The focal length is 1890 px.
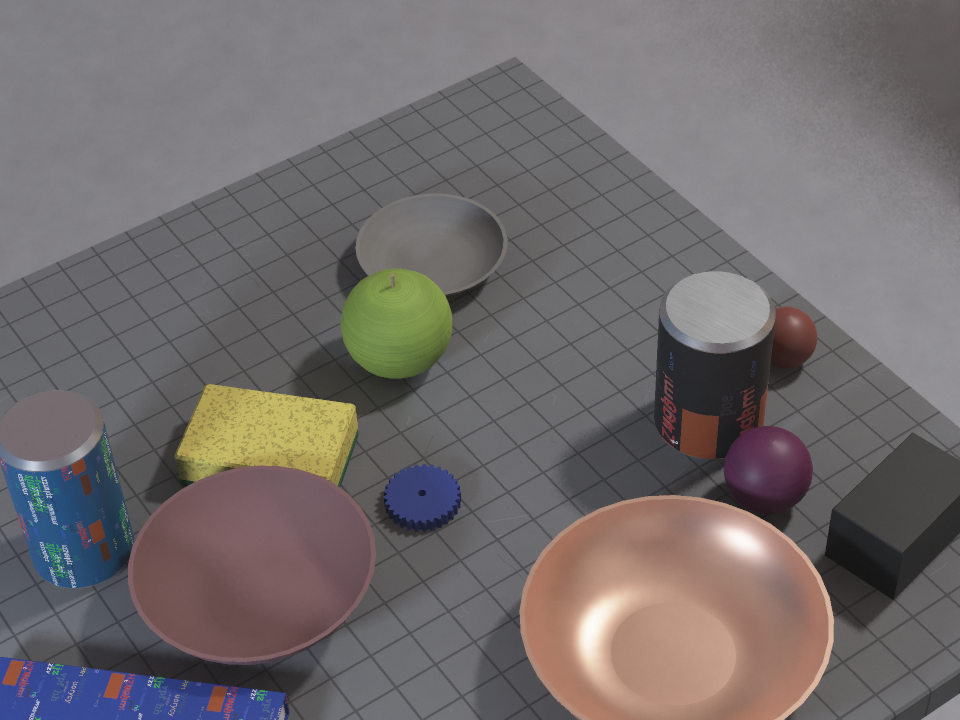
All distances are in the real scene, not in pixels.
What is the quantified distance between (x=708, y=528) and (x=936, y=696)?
170 mm

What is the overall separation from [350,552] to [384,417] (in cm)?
13.7

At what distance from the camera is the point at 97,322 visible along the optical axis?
137.4cm

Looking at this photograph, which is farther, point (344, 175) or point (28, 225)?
point (28, 225)

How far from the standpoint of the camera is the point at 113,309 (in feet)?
4.537

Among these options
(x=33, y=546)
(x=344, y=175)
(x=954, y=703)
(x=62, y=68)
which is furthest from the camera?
(x=62, y=68)

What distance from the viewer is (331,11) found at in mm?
2919

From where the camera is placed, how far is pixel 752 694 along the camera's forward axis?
1.124m

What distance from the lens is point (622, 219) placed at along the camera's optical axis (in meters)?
1.433

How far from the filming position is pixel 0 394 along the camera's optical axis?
4.352 ft

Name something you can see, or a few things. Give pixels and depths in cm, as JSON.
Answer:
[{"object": "ball", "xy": [768, 469], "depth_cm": 118.9}, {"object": "box", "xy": [898, 517], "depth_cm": 116.2}]

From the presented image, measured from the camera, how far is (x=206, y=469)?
124.2 cm

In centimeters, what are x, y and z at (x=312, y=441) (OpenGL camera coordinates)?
(-11.0, -5.4, -124.5)

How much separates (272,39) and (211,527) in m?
1.767

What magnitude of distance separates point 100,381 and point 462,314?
0.262m

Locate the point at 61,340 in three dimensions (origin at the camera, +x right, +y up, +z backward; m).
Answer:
(-0.301, 0.014, -1.362)

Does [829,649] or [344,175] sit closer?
[829,649]

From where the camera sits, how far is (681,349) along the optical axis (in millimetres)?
1196
